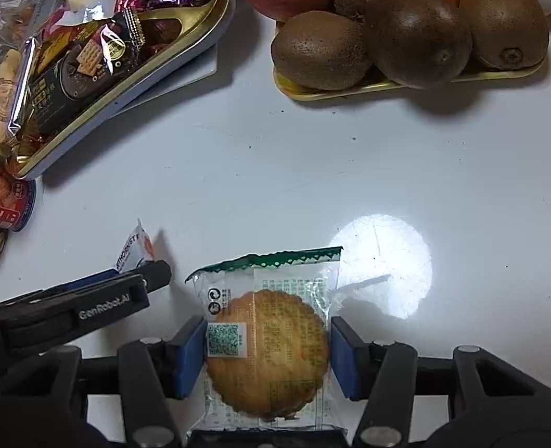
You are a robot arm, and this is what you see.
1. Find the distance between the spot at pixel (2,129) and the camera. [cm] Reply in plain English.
34.5 centimetres or so.
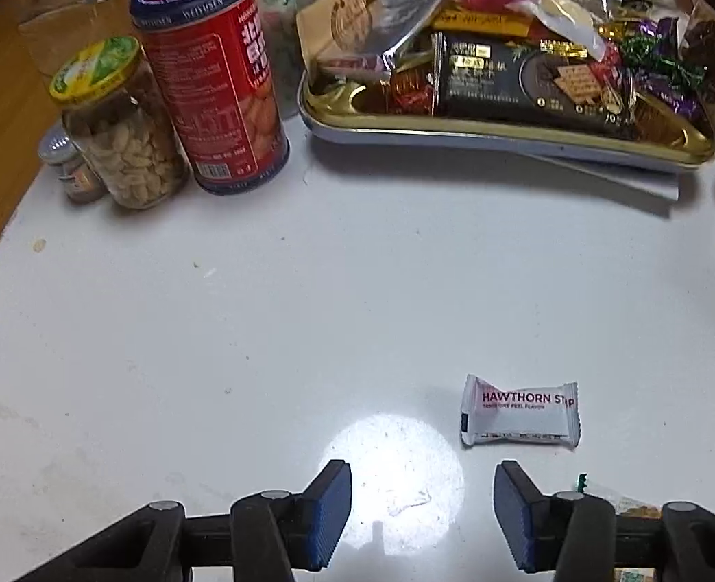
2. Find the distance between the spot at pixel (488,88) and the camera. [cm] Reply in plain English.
29.7 centimetres or so.
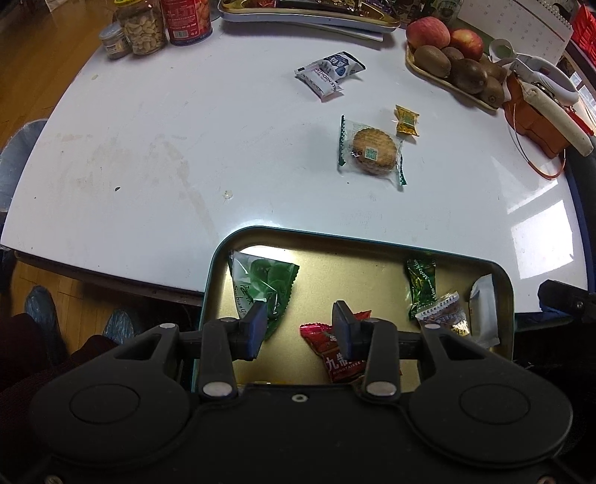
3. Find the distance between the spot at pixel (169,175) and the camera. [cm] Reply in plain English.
27.2 centimetres or so.
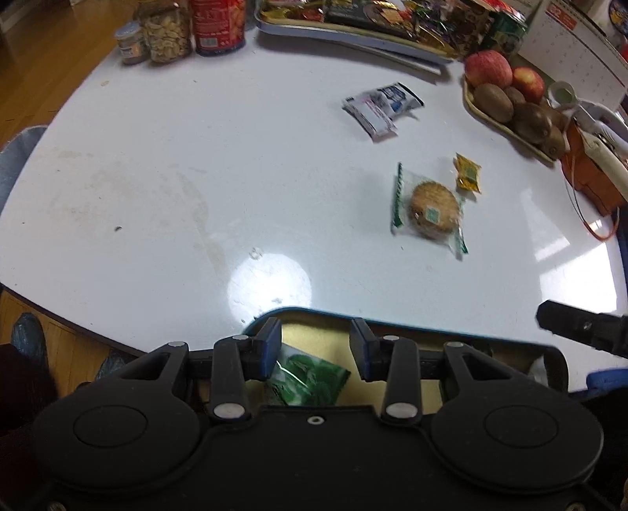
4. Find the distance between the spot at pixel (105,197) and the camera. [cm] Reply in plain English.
23.0 centimetres or so.
